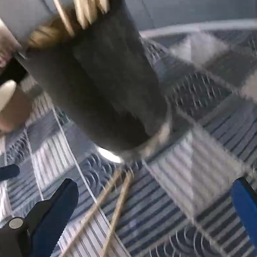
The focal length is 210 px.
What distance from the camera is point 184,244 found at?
0.17 m

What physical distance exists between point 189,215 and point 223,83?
0.17m

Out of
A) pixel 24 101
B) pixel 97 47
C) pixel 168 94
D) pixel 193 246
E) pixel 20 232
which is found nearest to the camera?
pixel 20 232

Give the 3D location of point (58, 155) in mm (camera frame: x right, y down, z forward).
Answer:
(-107, 41, 299)

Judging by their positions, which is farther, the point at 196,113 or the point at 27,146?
the point at 27,146

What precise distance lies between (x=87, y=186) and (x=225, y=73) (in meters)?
0.24

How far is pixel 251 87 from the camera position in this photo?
8.89 inches

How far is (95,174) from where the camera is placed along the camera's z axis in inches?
9.98

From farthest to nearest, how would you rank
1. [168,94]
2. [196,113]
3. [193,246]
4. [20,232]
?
[168,94] → [196,113] → [193,246] → [20,232]

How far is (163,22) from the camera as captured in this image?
35.1 centimetres

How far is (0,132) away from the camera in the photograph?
16.44 inches

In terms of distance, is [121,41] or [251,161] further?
[251,161]

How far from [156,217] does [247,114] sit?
0.508 ft

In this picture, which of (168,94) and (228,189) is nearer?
(228,189)

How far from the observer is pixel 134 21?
1.201 feet

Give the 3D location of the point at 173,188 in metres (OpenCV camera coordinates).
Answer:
(0.046, 0.063, 0.203)

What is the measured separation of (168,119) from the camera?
0.796ft

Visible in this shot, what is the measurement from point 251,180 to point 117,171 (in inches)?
5.96

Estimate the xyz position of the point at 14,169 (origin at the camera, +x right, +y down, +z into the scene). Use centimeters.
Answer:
(-15.1, 5.4, 23.5)

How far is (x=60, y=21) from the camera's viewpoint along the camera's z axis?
18.9cm

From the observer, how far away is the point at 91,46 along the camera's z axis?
0.13 m

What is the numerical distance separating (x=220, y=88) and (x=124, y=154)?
151mm

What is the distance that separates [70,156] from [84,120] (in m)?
0.11
